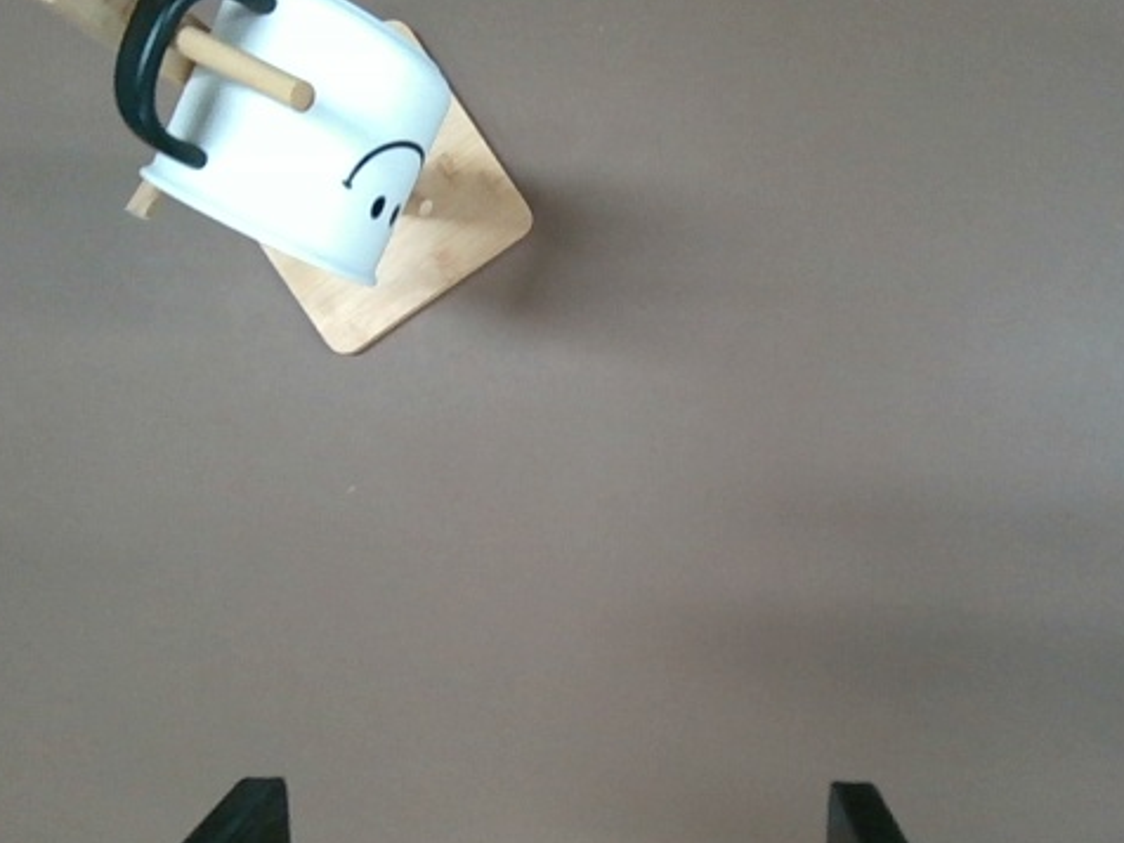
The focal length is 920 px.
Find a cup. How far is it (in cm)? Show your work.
Location: (317, 180)
Opposite edges: (123, 42), (420, 169)
Size in pixels = sqrt((420 - 123)**2 + (169 - 42)**2) = 323 px
True size ~ 10.7 cm
Depth = focal length * true size / size in pixels = 920 * 10.7 / 323 = 30.5 cm
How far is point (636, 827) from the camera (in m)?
0.64
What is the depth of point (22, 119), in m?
0.60
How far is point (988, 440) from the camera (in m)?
0.60
